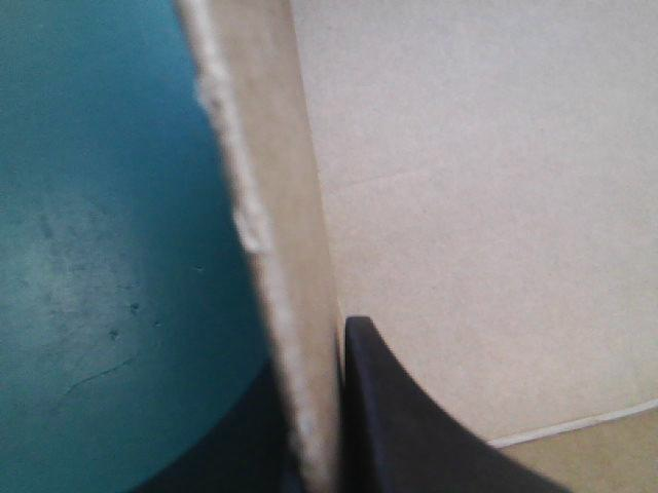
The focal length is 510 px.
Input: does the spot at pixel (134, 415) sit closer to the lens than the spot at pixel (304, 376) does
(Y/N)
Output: N.
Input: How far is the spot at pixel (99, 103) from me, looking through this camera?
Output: I'd say 19.8cm.
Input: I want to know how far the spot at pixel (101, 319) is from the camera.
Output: Somewhere near 21.2cm.
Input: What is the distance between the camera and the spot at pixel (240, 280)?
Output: Around 21.4cm.
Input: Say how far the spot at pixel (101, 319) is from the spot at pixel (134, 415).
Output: roughly 4.5cm
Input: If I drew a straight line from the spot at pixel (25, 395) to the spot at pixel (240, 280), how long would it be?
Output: I'd say 10.1cm.
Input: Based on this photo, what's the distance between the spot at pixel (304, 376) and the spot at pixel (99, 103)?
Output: About 15.6cm apart.
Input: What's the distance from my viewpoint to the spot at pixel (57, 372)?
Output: 21.4cm from the camera.
